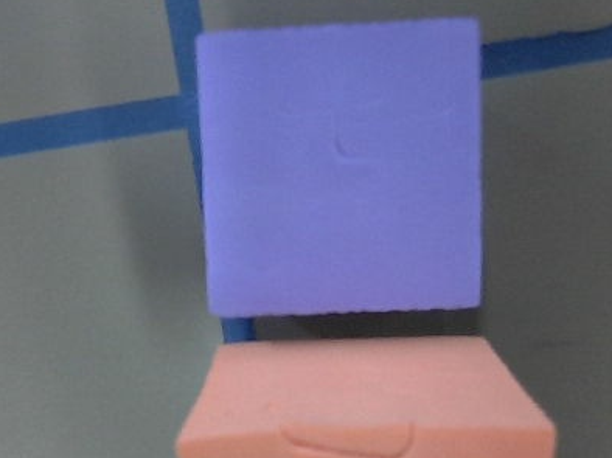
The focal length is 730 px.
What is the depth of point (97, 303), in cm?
22.5
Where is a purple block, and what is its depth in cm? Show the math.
Position in the image: (340, 131)
Endpoints: (337, 26), (349, 310)
Size in pixels = sqrt((349 - 337)^2 + (310 - 26)^2) = 284 px
True size ≈ 5.9 cm
Depth = focal length * true size / size in pixels = 730 * 5.9 / 284 = 15.2 cm
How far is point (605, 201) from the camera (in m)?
0.213
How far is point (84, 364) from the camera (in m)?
0.228
